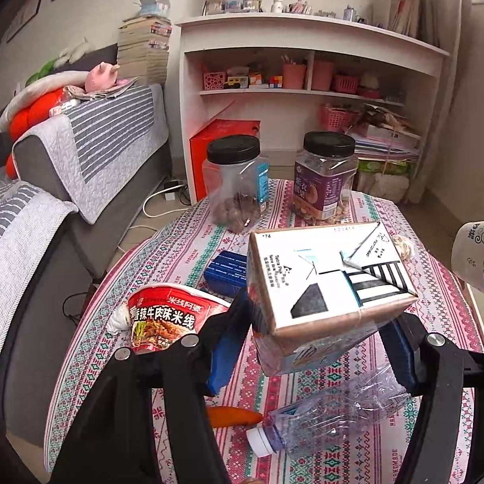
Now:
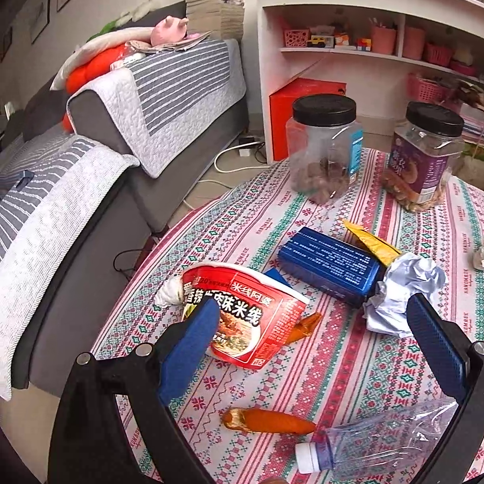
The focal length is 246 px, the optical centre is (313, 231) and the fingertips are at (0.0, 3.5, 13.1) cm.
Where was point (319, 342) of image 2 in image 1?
[250, 344]
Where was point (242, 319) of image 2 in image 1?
[180, 325]
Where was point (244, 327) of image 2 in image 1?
[182, 331]
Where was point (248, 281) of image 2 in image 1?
[181, 294]
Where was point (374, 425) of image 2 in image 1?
[314, 407]
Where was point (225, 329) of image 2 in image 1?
[168, 335]
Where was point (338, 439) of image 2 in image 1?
[286, 425]
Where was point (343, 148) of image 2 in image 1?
[250, 181]
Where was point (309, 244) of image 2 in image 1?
[228, 264]
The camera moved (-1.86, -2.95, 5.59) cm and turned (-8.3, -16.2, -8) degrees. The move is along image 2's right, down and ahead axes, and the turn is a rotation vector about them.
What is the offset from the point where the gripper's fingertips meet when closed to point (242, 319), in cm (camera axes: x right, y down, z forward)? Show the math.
Same point in image 1: (180, 325)
Lens distortion: too large to triangulate
Estimated depth ≈ 19.8 cm
Right of the camera ≈ -6.1 cm
Down from the camera ≈ 7.7 cm
Offset = (right, down, depth) - fingertips = (-6.1, 7.7, 19.8) - (0.0, 3.5, 13.1) = (-6.1, 4.2, 6.7) cm
Would closing now pinch that exact spot? no
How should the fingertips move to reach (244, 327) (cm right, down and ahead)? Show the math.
Same point in image 1: (182, 331)
Lens distortion: too large to triangulate
Estimated depth ≈ 19.6 cm
Right of the camera ≈ -6.0 cm
Down from the camera ≈ 8.3 cm
Offset = (right, down, depth) - fingertips = (-6.0, 8.3, 19.6) - (0.0, 3.5, 13.1) = (-6.0, 4.8, 6.5) cm
Would closing now pinch that exact spot? no
